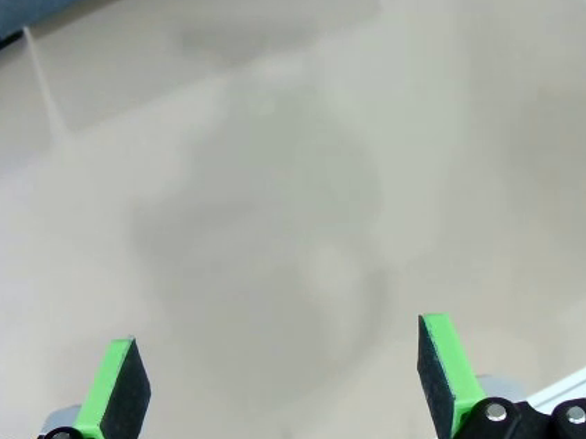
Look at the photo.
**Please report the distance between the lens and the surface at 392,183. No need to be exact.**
33cm.

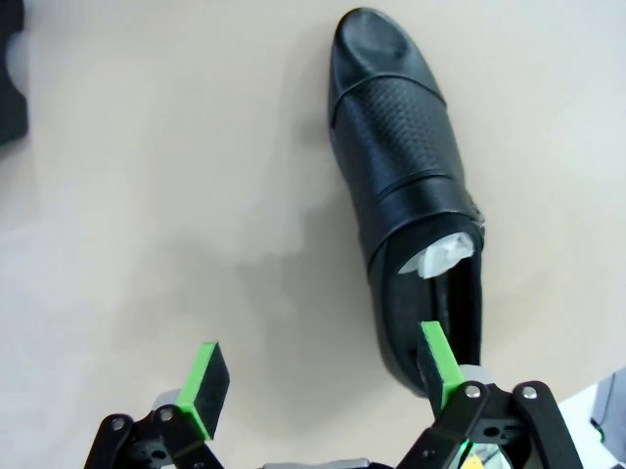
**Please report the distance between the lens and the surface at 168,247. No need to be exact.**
27cm.

